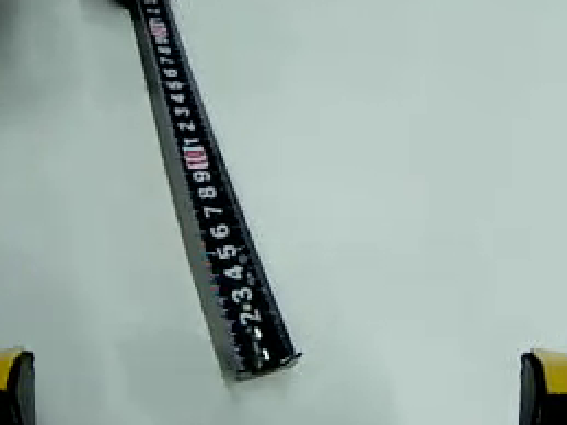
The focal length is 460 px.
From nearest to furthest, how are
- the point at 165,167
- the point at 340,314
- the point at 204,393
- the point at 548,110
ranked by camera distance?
1. the point at 204,393
2. the point at 340,314
3. the point at 165,167
4. the point at 548,110

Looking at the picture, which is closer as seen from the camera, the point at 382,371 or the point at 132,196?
the point at 382,371

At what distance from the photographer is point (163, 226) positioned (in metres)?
0.211

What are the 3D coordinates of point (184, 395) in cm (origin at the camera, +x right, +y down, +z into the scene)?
(-3.9, 7.6, 17.8)

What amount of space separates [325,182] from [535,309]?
0.127 meters

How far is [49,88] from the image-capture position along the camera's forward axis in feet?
0.791

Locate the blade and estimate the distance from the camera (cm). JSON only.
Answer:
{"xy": [202, 193], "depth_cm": 20.5}

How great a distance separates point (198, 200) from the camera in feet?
0.664

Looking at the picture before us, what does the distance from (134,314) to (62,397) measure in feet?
0.163

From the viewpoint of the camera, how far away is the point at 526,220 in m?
0.231

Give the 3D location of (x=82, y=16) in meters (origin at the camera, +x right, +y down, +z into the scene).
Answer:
(-0.137, -0.129, 0.273)

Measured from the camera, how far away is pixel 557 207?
0.780 ft

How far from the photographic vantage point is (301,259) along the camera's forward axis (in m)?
0.210

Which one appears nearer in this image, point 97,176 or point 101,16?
point 97,176

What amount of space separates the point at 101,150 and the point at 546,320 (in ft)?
0.801

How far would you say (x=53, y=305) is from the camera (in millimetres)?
187

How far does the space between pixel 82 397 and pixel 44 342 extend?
0.029 m

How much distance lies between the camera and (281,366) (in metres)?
0.187
